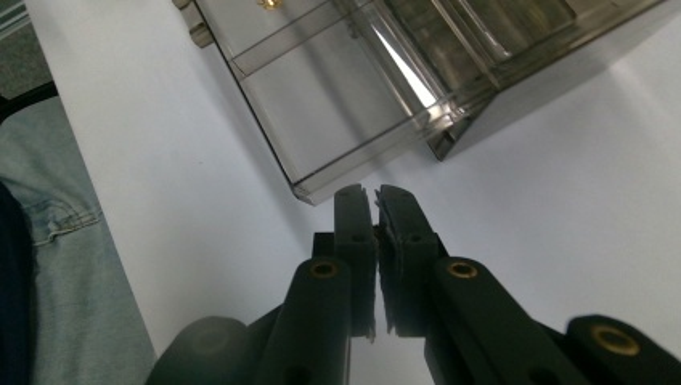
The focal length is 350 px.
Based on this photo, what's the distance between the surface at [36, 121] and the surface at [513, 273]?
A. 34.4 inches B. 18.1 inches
B
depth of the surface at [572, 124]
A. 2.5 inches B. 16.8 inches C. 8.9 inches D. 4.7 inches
C
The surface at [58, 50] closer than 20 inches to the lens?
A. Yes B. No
A
